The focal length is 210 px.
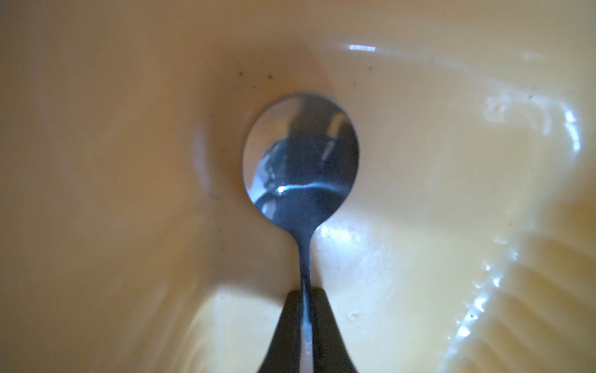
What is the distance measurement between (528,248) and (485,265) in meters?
0.017

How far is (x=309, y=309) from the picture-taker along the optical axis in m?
0.087

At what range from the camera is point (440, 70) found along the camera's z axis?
6.0 cm

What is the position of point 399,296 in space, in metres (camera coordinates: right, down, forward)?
(0.046, 0.050, 0.098)

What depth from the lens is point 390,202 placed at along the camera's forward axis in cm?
7.6

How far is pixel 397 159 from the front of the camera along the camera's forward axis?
0.228ft

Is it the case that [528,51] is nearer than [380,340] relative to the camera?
Yes

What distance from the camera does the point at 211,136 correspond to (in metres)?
0.061

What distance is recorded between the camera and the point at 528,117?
2.83 inches

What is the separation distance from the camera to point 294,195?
6.7 centimetres

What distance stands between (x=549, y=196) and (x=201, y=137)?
0.131 m

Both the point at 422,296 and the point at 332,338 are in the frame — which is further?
the point at 422,296

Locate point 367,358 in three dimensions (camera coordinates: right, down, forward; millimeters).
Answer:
(36, 90, 115)

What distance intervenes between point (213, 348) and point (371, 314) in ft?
0.247

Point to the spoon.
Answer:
(300, 154)

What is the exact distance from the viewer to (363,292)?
0.094m

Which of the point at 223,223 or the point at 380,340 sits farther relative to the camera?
the point at 380,340

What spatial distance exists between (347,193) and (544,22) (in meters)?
0.073
